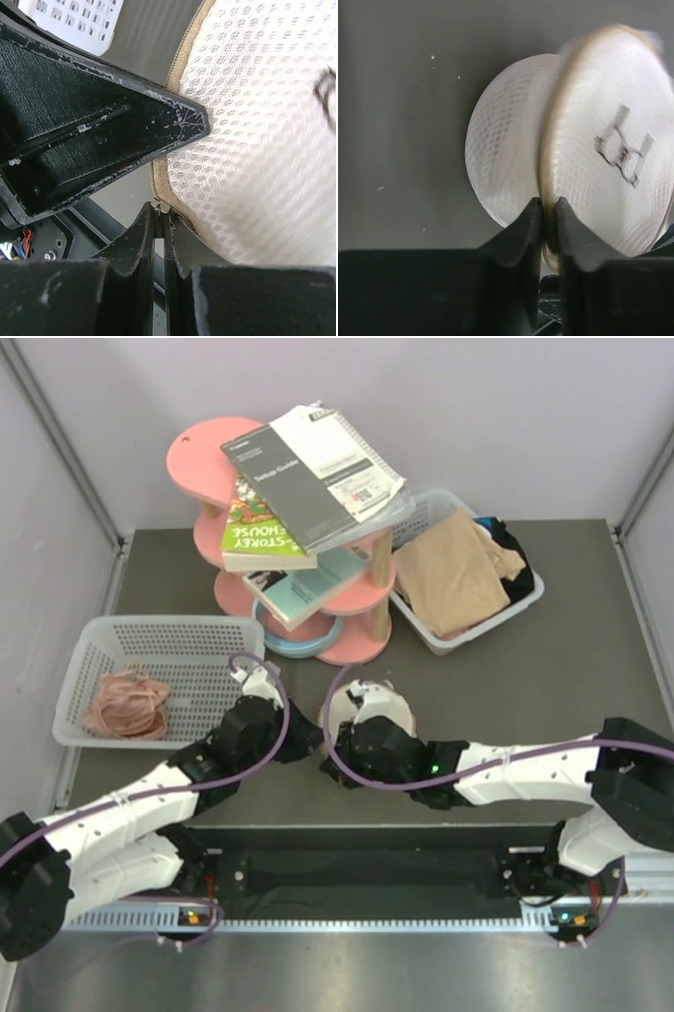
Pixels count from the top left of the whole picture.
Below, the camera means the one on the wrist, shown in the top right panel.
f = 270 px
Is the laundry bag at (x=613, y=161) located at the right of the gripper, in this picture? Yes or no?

yes

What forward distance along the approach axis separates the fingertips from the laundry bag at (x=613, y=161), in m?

0.039 metres

